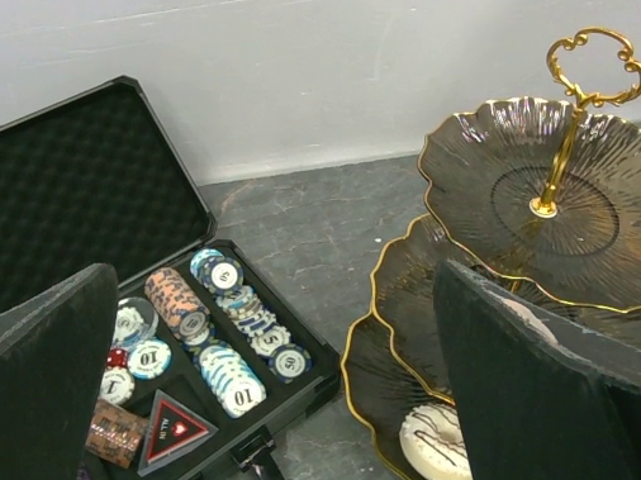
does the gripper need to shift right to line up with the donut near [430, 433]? Yes
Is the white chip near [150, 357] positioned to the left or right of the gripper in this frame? Left
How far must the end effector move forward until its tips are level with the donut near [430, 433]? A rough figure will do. 53 millimeters
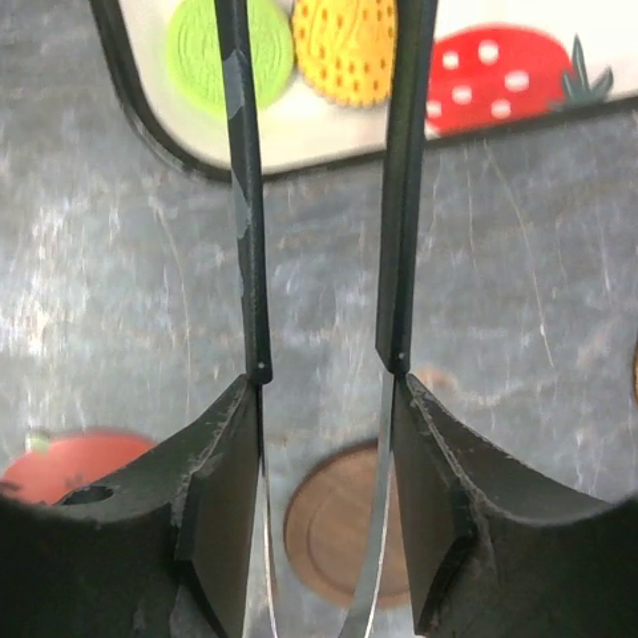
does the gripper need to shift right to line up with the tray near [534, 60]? Yes
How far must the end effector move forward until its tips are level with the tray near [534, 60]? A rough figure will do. 133 millimeters
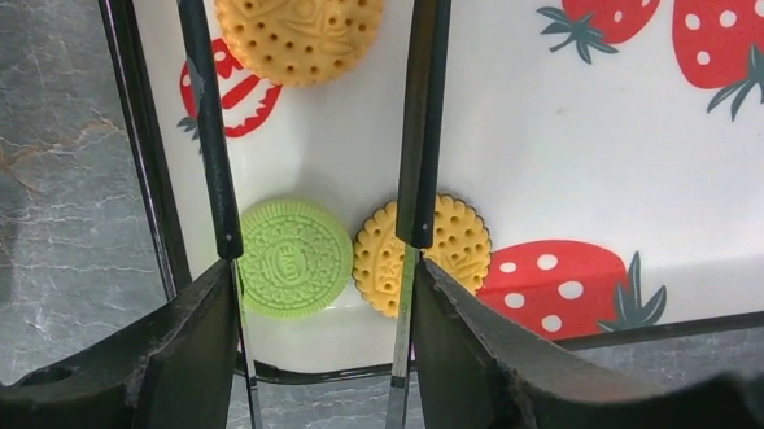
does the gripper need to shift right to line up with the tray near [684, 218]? Yes
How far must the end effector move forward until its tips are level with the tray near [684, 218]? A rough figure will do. 45 millimeters
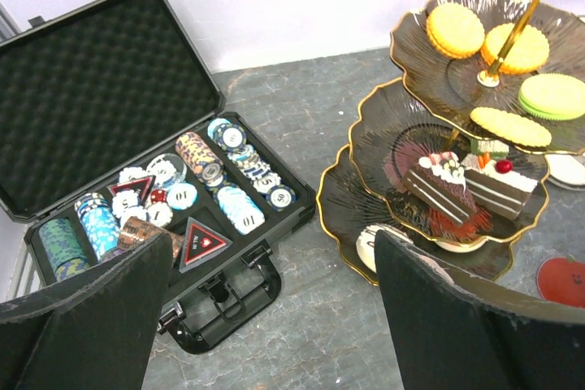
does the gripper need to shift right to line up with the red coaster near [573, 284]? Yes
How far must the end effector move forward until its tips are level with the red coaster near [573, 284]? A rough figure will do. 97 millimeters
